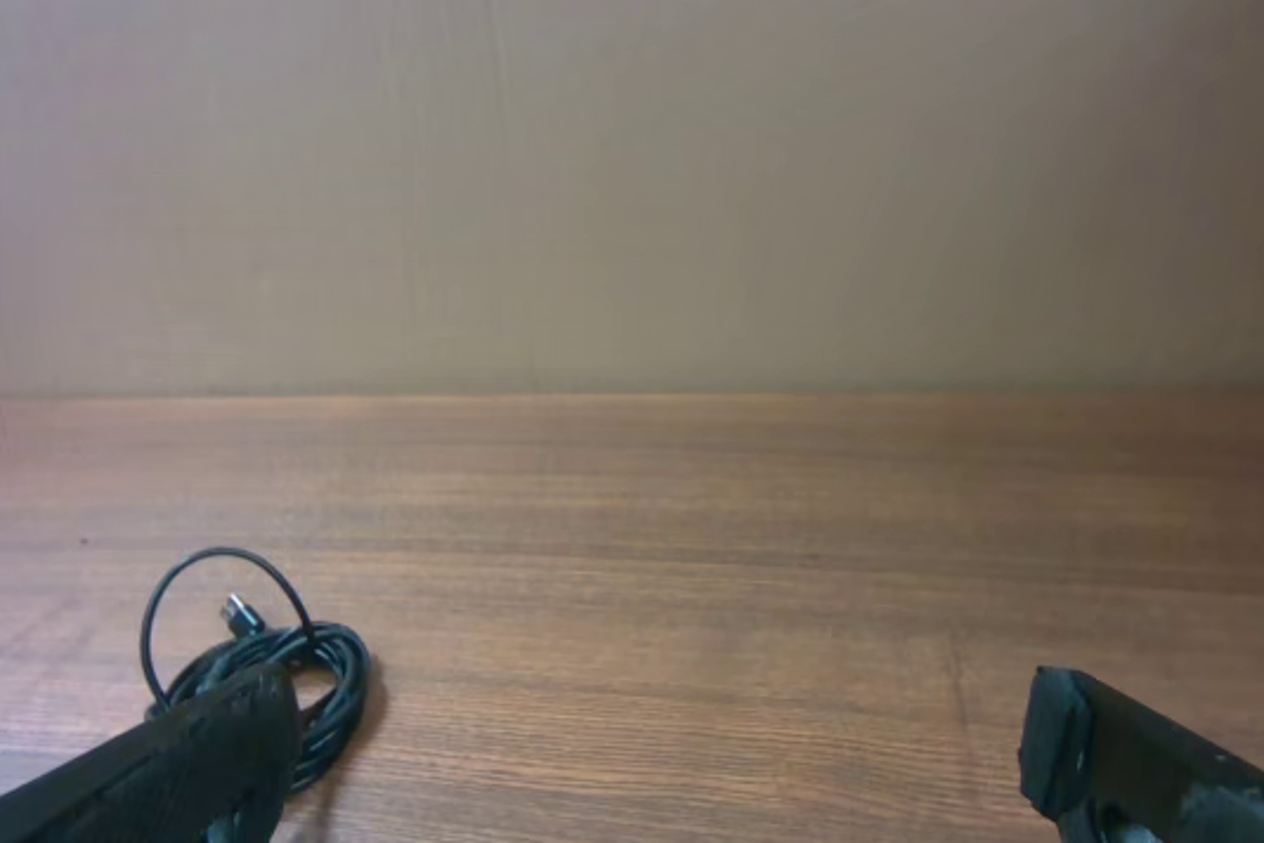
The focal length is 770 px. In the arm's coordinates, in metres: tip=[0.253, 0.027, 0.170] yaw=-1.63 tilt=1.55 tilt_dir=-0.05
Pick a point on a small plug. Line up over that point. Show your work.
Small plug: pixel (242, 617)
Where the gripper would land: below the picture
Error right in the picture ≈ -0.236 m
Error up in the picture ≈ 0.237 m
Picture right, in the arm's axes = (cos(yaw), sin(yaw)) = (cos(-1.63), sin(-1.63)) = (-0.059, -0.998)
Picture up, in the arm's axes = (-sin(yaw), cos(yaw)) = (0.998, -0.059)
Move = error right × picture right + error up × picture up = -0.236 × (-0.059, -0.998) + 0.237 × (0.998, -0.059) = (0.250, 0.222) m
New position = tip + move = (0.253, 0.027) + (0.250, 0.222) = (0.503, 0.249) m
Distance to move = √(0.250² + 0.222²) = 0.334 m
Lined up before moving (within 0.02 m)? 0.334 ≥ 0.02, so no
